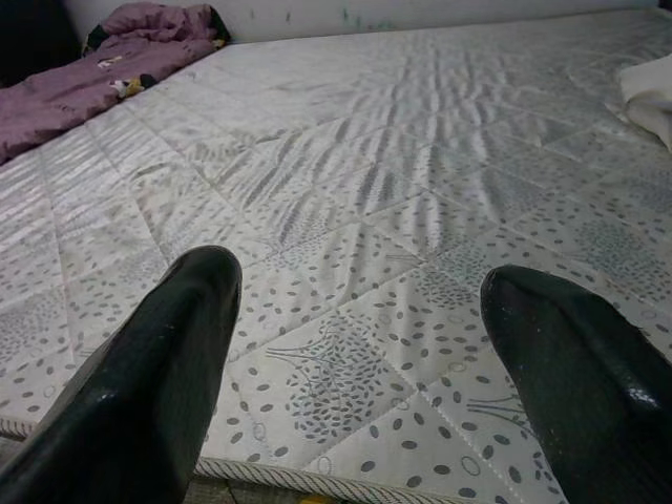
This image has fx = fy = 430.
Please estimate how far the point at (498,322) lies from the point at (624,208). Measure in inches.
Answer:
Around 16.9 inches
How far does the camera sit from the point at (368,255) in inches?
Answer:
Around 16.1 inches
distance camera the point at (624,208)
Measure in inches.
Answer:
Around 17.1 inches
